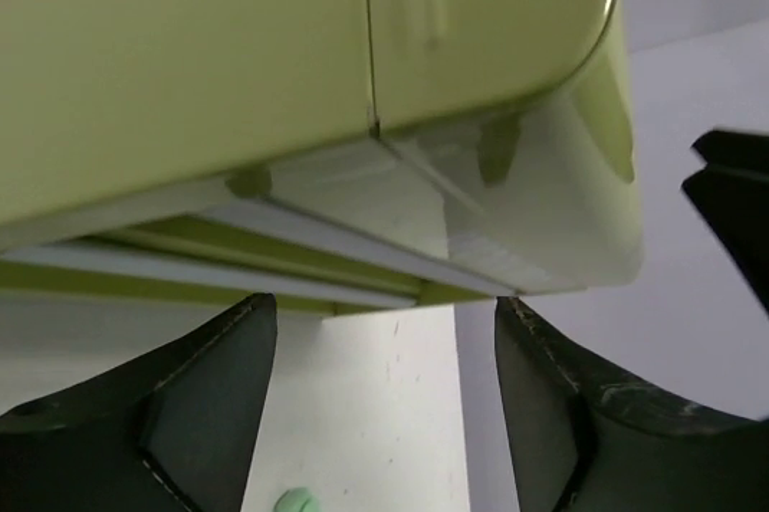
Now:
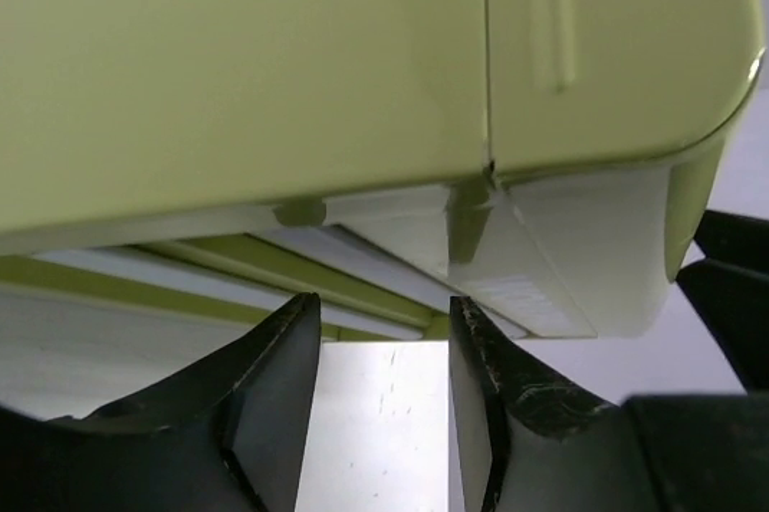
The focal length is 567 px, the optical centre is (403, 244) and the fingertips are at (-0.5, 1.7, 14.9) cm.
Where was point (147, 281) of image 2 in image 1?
[112, 270]
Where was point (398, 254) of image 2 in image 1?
[351, 224]
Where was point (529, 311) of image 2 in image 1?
[502, 268]
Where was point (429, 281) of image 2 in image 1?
[394, 248]
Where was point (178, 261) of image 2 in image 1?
[142, 248]
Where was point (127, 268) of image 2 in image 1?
[90, 260]
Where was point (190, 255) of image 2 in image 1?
[151, 241]
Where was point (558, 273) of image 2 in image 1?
[506, 226]
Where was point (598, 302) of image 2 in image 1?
[563, 252]
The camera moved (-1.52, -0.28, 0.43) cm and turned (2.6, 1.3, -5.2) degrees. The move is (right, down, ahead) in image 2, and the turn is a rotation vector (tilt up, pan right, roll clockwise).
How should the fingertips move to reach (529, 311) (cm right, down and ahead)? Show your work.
In image 1: (502, 268)
Lens distortion: small
Without the rotation = (502, 268) rotated by (-2.6, -1.3, 5.2) degrees = (485, 302)
Shift in x = 485 - 529 = -44 px
Pixels from centre = 485 - 403 = 82 px
Depth = (focal length * move right - pixels from centre * move ahead) / shift = (567 * (-1.52) - 82 * 0.43) / (-44) = (-861.84 - 35.26) / (-44) = -897.1 / (-44) = 20.4 cm
Right of the camera = (x - centre x) * depth / focal length = (529 - 403) * 20.4 / 567 = 4.5 cm
Down from the camera = (y - centre y) * depth / focal length = (311 - 244) * 20.4 / 567 = 2.4 cm
From the fingertips = (right, down, depth) - fingertips = (4.5, 2.4, 20.4) - (-0.5, 1.7, 14.9) = (5.0, 0.7, 5.5) cm
Between the fingers? no
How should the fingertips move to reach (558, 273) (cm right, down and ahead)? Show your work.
In image 1: (506, 226)
Lens distortion: small
Without the rotation = (506, 226) rotated by (-2.6, -1.3, 5.2) degrees = (493, 261)
Shift in x = 493 - 558 = -65 px
Pixels from centre = 493 - 403 = 90 px
Depth = (focal length * move right - pixels from centre * move ahead) / shift = (567 * (-1.52) - 90 * 0.43) / (-65) = (-861.84 - 38.7) / (-65) = -900.54 / (-65) = 13.9 cm
Right of the camera = (x - centre x) * depth / focal length = (558 - 403) * 13.9 / 567 = 3.8 cm
Down from the camera = (y - centre y) * depth / focal length = (273 - 244) * 13.9 / 567 = 0.7 cm
From the fingertips = (right, down, depth) - fingertips = (3.8, 0.7, 13.9) - (-0.5, 1.7, 14.9) = (4.3, -1.0, -1.0) cm
Between the fingers? maybe
